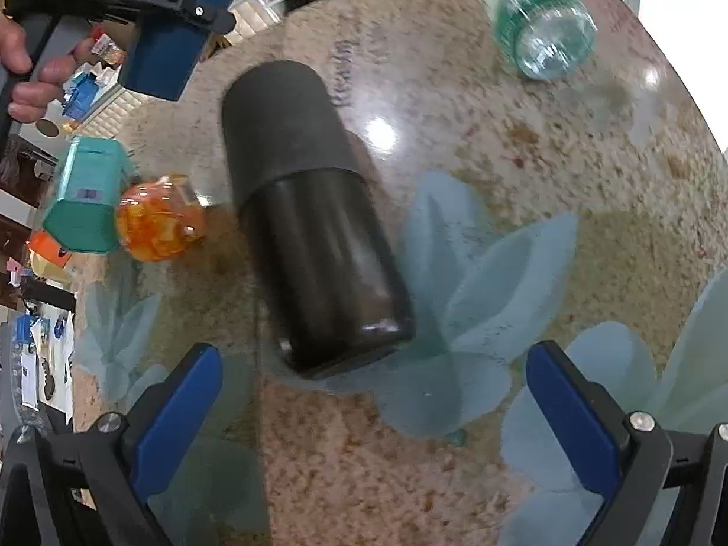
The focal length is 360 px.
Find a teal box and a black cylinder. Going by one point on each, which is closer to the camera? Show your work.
Teal box: at (94, 172), depth ~ 27.7 cm
Black cylinder: at (324, 262), depth ~ 15.0 cm
Compare the depths: 15.0 < 27.7
Answer: black cylinder
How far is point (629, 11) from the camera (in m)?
0.20
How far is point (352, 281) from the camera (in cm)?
14.8
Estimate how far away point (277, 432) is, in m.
0.20
